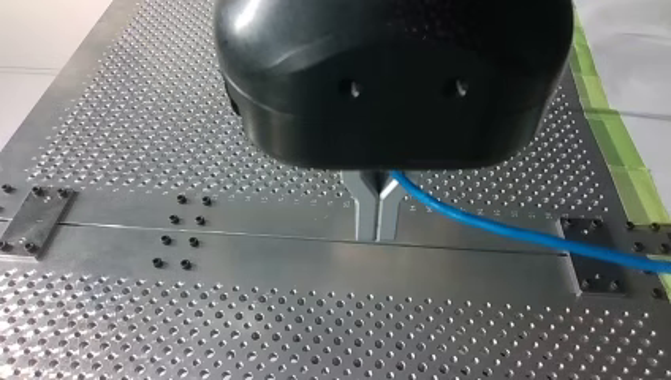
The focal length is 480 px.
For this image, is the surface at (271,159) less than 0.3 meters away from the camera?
No.
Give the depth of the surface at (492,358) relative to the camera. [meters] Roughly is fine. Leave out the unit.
0.46
